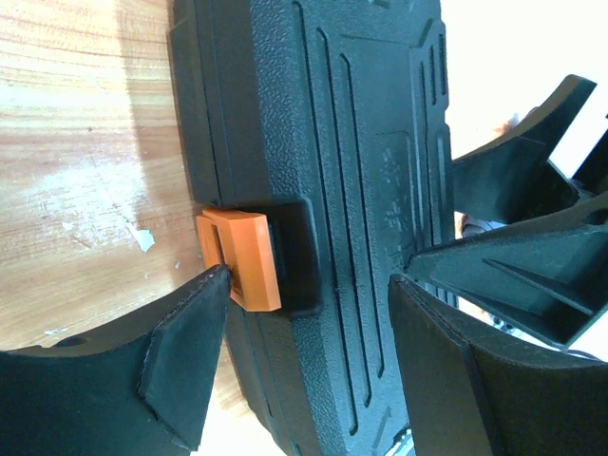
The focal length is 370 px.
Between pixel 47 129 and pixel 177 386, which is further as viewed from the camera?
pixel 47 129

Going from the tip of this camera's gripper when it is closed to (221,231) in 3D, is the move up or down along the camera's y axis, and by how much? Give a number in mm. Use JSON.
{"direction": "up", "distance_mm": 19}

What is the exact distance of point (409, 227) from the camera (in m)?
0.189

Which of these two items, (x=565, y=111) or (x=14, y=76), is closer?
(x=14, y=76)

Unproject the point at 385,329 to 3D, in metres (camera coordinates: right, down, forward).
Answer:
(0.036, 0.047, 0.177)

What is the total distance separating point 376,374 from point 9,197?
6.42 inches

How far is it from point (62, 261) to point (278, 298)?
8.2 cm

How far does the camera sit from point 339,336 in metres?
0.155

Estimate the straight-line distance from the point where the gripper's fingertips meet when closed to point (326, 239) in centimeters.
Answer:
1.7

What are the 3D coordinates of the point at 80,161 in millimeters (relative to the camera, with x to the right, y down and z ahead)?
(-87, -27, 139)

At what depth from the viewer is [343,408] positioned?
15.9cm

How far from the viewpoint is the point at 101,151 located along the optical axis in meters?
0.144

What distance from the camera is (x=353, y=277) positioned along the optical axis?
6.27 inches

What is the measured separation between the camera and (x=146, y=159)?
0.157 metres

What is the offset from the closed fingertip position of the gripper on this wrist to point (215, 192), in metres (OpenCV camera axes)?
(-0.038, -0.035, 0.004)

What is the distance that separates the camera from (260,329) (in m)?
0.155

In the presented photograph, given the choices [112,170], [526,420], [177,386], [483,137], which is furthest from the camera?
[483,137]

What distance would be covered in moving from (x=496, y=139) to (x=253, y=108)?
0.181 meters

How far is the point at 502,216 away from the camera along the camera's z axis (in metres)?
0.259

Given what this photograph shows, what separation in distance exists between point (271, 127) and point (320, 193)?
0.100 ft

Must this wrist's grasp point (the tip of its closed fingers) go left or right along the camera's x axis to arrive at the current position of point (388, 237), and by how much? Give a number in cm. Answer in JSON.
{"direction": "right", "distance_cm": 3.8}

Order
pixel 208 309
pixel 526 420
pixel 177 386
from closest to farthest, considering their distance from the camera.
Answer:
1. pixel 526 420
2. pixel 177 386
3. pixel 208 309

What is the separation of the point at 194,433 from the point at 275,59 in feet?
0.398

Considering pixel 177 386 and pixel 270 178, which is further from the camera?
pixel 270 178

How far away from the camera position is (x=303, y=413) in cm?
15.6

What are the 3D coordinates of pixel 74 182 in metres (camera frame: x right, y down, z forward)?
(-0.088, -0.018, 0.138)

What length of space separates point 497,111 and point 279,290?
0.438 m
